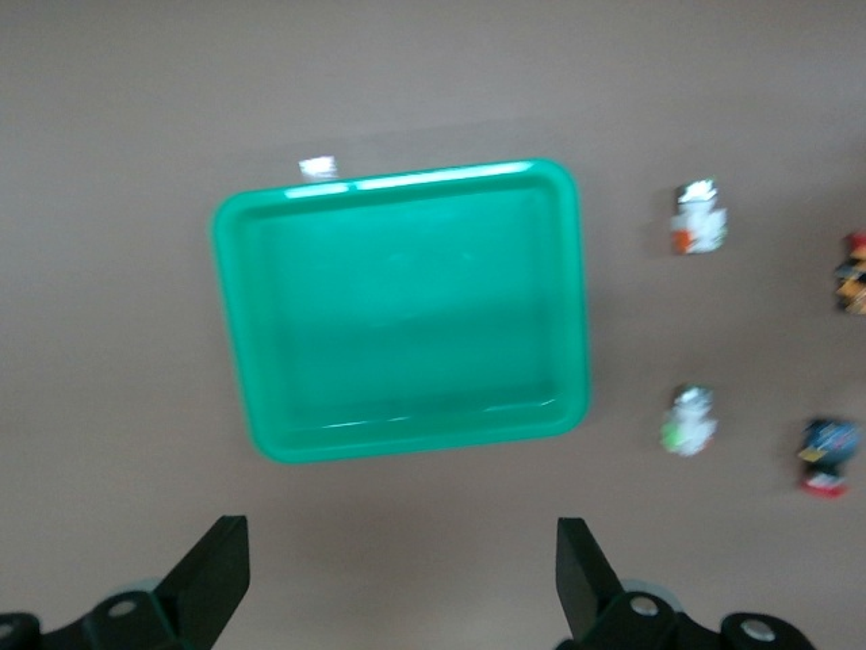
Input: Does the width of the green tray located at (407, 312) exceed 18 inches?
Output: no
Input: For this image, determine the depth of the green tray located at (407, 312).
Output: 0.521 meters
